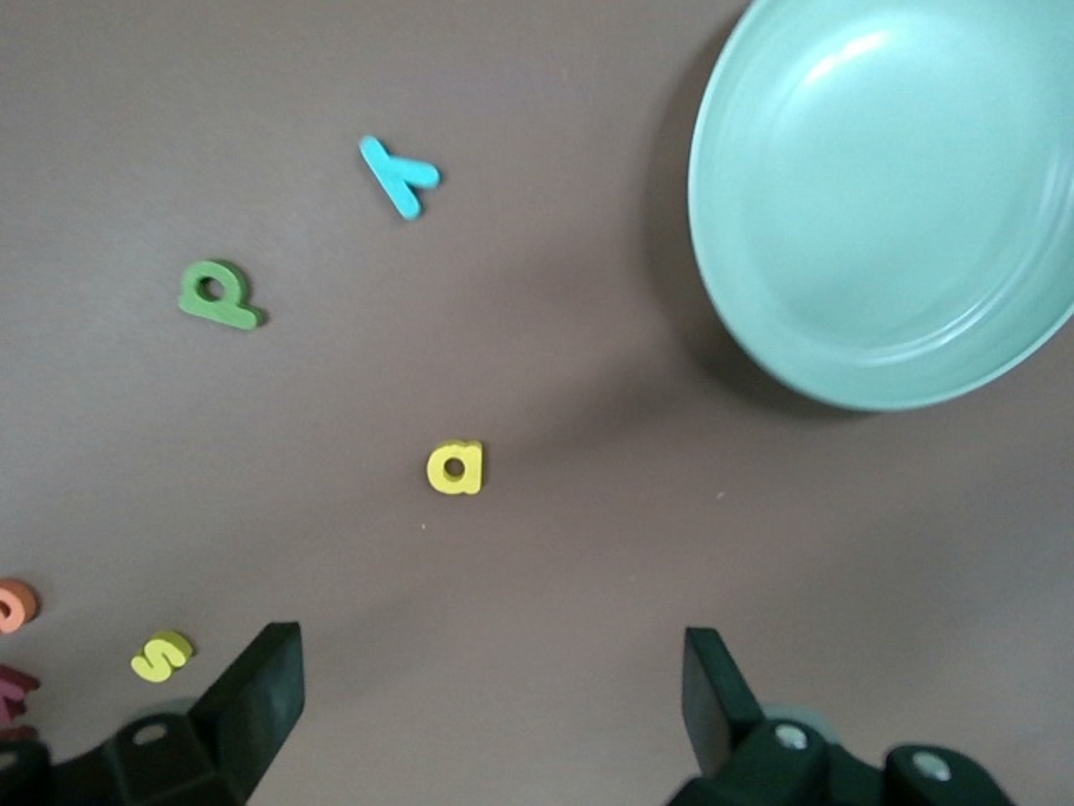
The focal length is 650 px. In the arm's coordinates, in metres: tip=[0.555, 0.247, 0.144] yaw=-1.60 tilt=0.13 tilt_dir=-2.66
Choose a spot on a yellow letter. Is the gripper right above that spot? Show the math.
Yellow letter: pixel (457, 467)
Where the gripper would land: (495, 459)
Error right in the image ≈ -0.019 m
Error up in the image ≈ -0.004 m
Image right, in the arm's axes = (cos(yaw), sin(yaw)) = (cos(-1.60), sin(-1.60)) = (-0.029, -1.000)
Image up, in the arm's axes = (-sin(yaw), cos(yaw)) = (1.000, -0.029)
Move = error right × image right + error up × image up = -0.019 × (-0.029, -1.000) + (-0.004) × (1.000, -0.029) = (-0.003, 0.019) m
Goal = tip + move = (0.555, 0.247) + (-0.003, 0.019) = (0.552, 0.266) m
Length of the move = √((-0.003)² + 0.019²) = 0.019 m
Lined up (within 0.02 m)? 0.019 < 0.02, so yes
